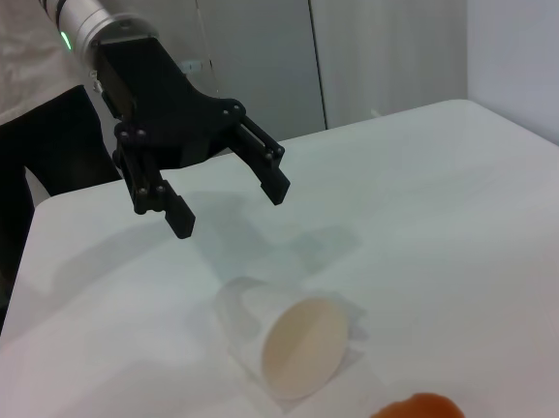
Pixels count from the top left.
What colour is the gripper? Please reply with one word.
Black
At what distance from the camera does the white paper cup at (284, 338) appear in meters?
0.47
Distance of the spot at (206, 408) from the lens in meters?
0.42
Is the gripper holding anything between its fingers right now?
No, there is nothing between the gripper's fingers.
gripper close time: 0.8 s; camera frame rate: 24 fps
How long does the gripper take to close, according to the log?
The gripper takes 0.8 s to close.
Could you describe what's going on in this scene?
A robotic gripper with two open fingers hovers over a pale table where a cup-like object lies on its side. A rounded orange object peeks in at the bottom edge, and pale panels stand in the background. Someone in dark clothing is partly visible at the left.
